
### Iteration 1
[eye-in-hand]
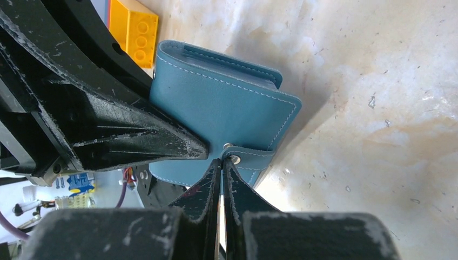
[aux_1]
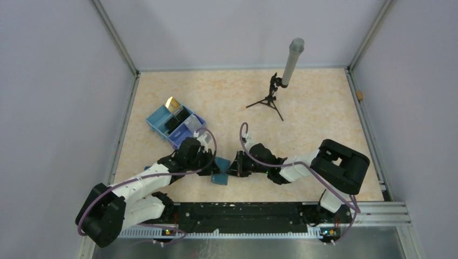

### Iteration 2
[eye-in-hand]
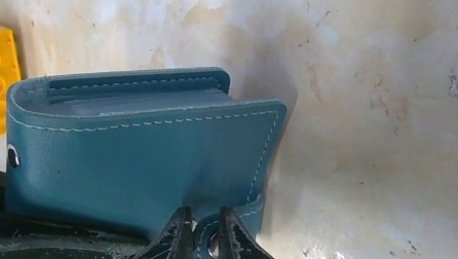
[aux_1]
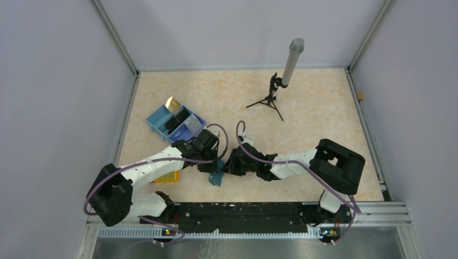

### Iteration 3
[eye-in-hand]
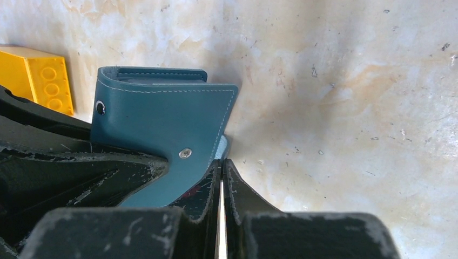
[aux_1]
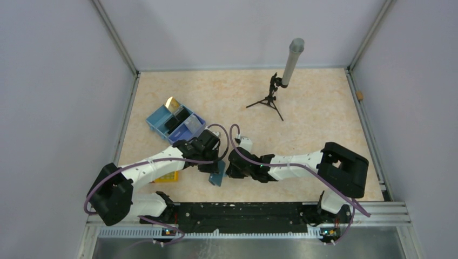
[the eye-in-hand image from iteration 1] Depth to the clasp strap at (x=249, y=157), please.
14.1 centimetres
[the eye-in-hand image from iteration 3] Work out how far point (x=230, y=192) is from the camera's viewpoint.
9.0 centimetres
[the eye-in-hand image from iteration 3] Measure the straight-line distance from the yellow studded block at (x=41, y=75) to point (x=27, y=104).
16.2 centimetres
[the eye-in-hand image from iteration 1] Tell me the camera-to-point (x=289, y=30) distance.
14.2 centimetres
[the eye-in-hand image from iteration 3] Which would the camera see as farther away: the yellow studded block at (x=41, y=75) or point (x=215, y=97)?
the yellow studded block at (x=41, y=75)
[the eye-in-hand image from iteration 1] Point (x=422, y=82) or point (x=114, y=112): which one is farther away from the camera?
point (x=114, y=112)
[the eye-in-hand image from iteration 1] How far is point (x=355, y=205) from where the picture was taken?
12.1 centimetres
